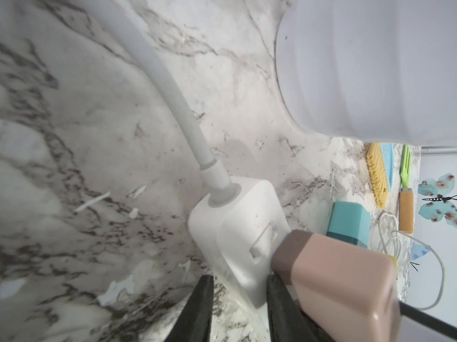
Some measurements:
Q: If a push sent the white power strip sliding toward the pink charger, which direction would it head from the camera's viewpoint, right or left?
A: Right
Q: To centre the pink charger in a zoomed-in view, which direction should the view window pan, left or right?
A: Right
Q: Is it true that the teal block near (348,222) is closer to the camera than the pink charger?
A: No
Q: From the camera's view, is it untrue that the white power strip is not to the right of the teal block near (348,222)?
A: No
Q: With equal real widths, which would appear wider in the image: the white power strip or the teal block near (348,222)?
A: The white power strip
